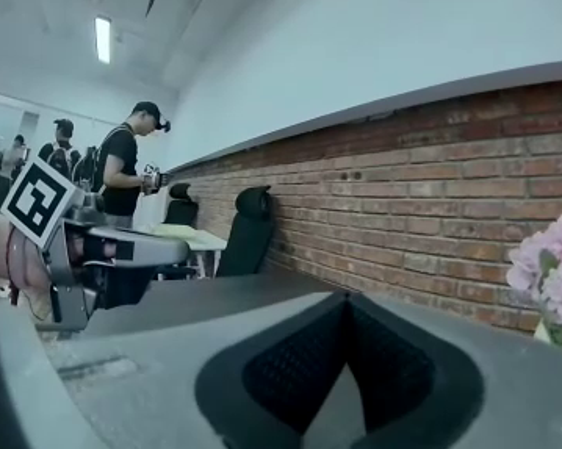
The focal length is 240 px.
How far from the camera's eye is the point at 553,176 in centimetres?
33.4

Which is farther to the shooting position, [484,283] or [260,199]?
[260,199]

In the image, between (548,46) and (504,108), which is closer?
(548,46)

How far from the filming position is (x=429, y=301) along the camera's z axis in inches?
25.10

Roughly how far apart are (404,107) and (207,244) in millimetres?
1510

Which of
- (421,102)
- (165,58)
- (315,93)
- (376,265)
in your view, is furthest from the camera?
(165,58)

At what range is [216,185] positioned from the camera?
2227 millimetres

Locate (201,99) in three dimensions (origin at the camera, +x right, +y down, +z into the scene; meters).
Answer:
(-1.046, -1.466, 2.682)

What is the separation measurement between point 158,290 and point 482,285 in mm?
981

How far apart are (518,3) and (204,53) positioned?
3886 millimetres

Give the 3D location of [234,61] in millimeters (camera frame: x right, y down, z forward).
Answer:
(-515, -1464, 1917)

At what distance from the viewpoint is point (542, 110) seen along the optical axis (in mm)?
329

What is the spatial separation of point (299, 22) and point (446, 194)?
130.5cm

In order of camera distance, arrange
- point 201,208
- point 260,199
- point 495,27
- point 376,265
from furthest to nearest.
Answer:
point 201,208
point 260,199
point 376,265
point 495,27

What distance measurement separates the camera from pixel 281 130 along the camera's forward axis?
1.16m

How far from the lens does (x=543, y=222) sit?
0.37m

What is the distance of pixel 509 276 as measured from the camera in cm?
16.0

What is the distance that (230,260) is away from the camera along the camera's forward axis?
1.42 meters

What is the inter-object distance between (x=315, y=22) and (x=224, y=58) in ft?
5.29

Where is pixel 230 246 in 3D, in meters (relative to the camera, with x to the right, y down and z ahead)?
(-0.300, 0.133, 1.481)

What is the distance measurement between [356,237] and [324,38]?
94.7cm

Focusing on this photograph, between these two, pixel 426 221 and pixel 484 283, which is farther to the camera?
pixel 426 221

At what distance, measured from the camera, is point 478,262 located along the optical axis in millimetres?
516
